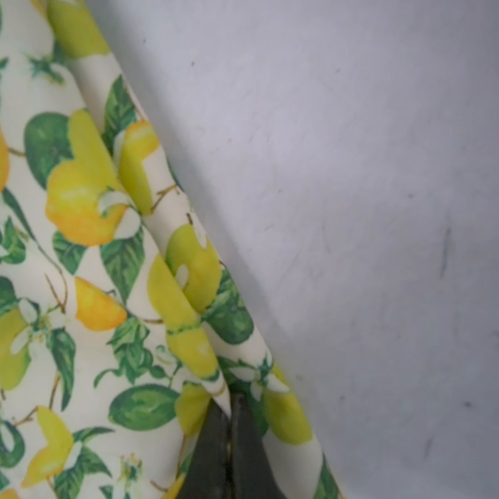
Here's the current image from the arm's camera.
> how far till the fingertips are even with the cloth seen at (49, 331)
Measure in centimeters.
1.6 cm
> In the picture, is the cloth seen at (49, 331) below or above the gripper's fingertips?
above
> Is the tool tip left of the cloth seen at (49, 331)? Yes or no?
no
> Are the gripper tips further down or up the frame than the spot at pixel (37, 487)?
up
